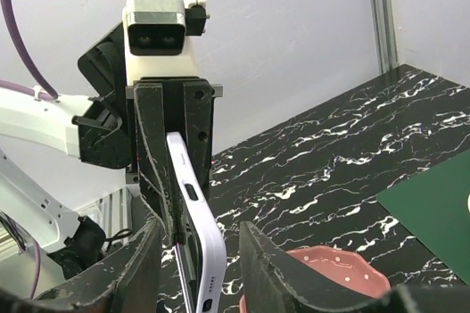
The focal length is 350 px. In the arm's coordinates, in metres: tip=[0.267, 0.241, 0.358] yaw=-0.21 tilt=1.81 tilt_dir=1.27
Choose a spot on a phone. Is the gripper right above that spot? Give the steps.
Phone: at (202, 255)
Going straight down, the gripper lands at: (219, 263)
Error right in the image ≈ -0.009 m
Error up in the image ≈ 0.007 m
Image right, in the arm's axes = (cos(yaw), sin(yaw)) = (cos(-0.21), sin(-0.21)) = (0.978, -0.208)
Image up, in the arm's axes = (-sin(yaw), cos(yaw)) = (0.208, 0.978)
Move = error right × image right + error up × image up = -0.009 × (0.978, -0.208) + 0.007 × (0.208, 0.978) = (-0.007, 0.009) m
Target = tip + move = (0.267, 0.241) + (-0.007, 0.009) = (0.260, 0.250) m
Distance to move = √((-0.007)² + 0.009²) = 0.011 m
Lined up (within 0.02 m)? 0.011 < 0.02, so yes
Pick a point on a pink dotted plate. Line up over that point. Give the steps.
Pink dotted plate: at (346, 268)
Going straight down, the gripper lands at: (219, 263)
Error right in the image ≈ 0.086 m
Error up in the image ≈ 0.209 m
Image right, in the arm's axes = (cos(yaw), sin(yaw)) = (cos(-0.21), sin(-0.21)) = (0.978, -0.208)
Image up, in the arm's axes = (-sin(yaw), cos(yaw)) = (0.208, 0.978)
Move = error right × image right + error up × image up = 0.086 × (0.978, -0.208) + 0.209 × (0.208, 0.978) = (0.128, 0.187) m
Target = tip + move = (0.267, 0.241) + (0.128, 0.187) = (0.395, 0.428) m
Distance to move = √(0.128² + 0.187²) = 0.227 m
Lined up before the move (within 0.02 m)? 0.227 ≥ 0.02, so no
